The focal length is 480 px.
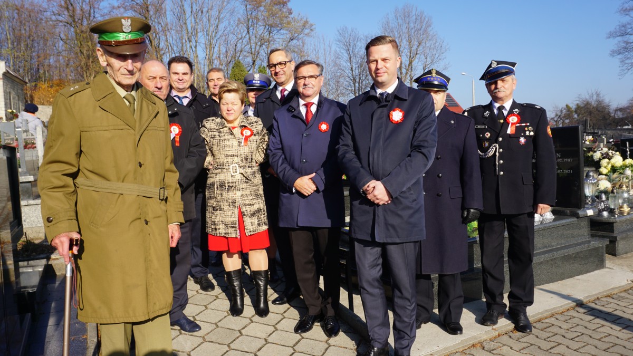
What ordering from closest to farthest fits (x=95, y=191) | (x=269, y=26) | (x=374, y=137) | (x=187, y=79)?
(x=95, y=191), (x=374, y=137), (x=187, y=79), (x=269, y=26)

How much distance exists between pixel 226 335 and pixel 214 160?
149 cm

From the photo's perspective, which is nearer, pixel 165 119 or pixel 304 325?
pixel 165 119

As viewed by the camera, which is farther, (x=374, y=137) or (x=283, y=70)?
(x=283, y=70)

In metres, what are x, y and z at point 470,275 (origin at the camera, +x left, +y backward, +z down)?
(-1.46, -4.50, 0.92)

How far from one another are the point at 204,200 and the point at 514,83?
3213 mm

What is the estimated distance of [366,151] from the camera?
3.31m

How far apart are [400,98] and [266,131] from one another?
5.00 feet

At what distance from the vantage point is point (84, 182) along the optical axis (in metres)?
2.45

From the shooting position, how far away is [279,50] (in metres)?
5.33

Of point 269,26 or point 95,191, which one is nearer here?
point 95,191

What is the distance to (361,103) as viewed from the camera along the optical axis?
346 cm

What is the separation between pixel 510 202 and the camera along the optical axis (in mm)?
3963

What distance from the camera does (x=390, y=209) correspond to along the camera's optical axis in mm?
3203

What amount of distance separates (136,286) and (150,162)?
0.67 m

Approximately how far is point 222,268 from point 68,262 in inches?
137

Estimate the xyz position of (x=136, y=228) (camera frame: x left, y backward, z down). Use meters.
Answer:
(0.95, -2.53, 0.27)

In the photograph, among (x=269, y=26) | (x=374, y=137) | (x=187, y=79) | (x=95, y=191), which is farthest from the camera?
(x=269, y=26)

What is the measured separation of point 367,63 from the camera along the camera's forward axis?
3.40 m

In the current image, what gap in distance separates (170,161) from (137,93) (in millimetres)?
442

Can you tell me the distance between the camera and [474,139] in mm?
3836

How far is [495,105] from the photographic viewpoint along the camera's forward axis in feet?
13.6

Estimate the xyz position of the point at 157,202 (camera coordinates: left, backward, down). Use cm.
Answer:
(88, -265, 14)
